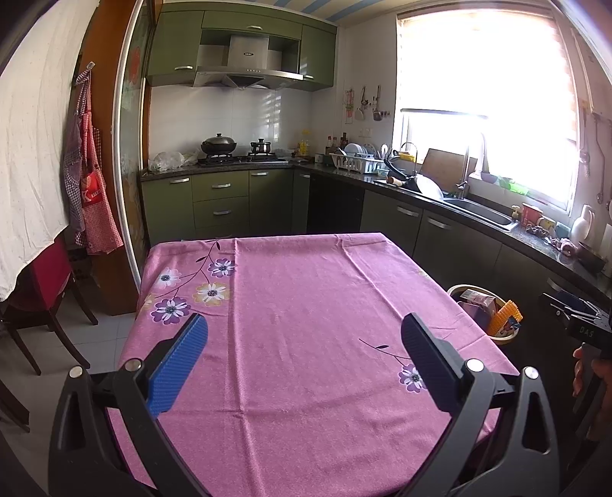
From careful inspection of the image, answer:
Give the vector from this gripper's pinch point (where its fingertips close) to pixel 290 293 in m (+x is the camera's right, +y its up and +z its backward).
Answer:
(-0.023, -0.041, -0.288)

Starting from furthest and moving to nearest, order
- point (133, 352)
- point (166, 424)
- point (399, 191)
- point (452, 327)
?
1. point (399, 191)
2. point (452, 327)
3. point (133, 352)
4. point (166, 424)

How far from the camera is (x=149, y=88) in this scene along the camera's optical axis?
136.1cm

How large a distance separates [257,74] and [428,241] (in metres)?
1.793

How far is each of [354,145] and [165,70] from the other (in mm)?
1674

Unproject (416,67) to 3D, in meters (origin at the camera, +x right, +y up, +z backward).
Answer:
(0.890, 1.437, -1.260)

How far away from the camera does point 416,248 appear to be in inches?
40.14

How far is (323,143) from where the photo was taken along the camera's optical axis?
2.202 m

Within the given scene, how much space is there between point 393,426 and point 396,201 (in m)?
1.054

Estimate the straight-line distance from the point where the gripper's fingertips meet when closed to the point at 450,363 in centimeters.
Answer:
8.4

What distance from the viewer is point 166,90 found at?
1487mm

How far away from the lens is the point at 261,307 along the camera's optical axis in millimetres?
378

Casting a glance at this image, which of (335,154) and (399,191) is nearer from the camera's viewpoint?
(399,191)

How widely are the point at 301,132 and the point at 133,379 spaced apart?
263.7 cm

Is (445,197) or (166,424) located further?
(445,197)

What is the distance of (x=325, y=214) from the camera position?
1.646 meters

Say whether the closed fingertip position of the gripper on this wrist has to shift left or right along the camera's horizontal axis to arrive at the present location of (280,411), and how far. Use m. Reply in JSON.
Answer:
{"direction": "left", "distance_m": 0.024}

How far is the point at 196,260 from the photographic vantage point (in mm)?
487

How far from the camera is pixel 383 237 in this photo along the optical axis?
2.072ft

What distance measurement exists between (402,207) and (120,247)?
1.476 m

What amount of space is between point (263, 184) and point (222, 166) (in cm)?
37.9

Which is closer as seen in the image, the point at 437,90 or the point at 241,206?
the point at 437,90

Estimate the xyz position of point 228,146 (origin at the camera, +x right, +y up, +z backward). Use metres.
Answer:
(-0.630, 0.879, -1.771)

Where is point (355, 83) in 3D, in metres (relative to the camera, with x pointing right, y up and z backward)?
(0.487, 1.559, -1.746)

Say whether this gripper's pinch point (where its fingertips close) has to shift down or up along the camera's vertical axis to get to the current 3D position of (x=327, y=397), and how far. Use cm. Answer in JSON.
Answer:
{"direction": "down", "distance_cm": 13.5}

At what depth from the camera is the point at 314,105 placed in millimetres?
2225

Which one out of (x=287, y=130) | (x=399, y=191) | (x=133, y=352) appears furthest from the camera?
(x=287, y=130)
